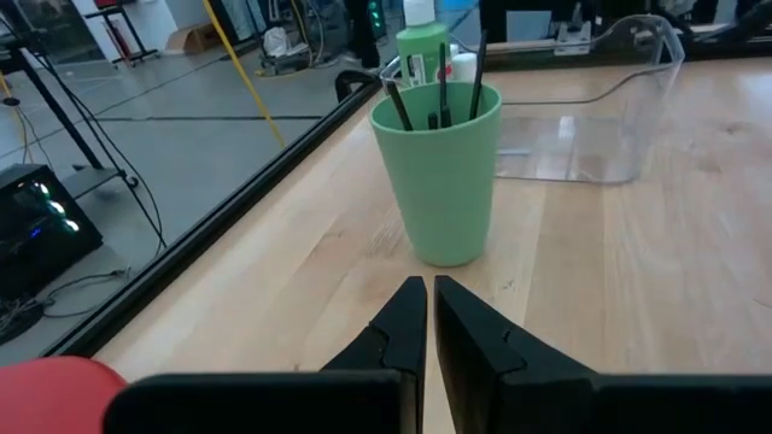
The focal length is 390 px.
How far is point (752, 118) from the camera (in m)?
0.396
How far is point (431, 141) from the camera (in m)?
0.230
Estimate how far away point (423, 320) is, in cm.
7.8
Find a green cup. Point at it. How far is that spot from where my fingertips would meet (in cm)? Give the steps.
Where the fingertips would meet: at (425, 289), depth ≈ 11.0 cm
Green cup: at (440, 160), depth ≈ 23.8 cm
Ahead = object depth - fingertip depth = 23.8 - 11.0 = 12.8 cm
Right of the fingertips ≈ 2.1 cm
Down from the fingertips ≈ -5.6 cm
Distance = sqrt(ahead^2 + right^2 + down^2) = sqrt(12.8^2 + 2.1^2 + (-5.6)^2) = 14.1 cm
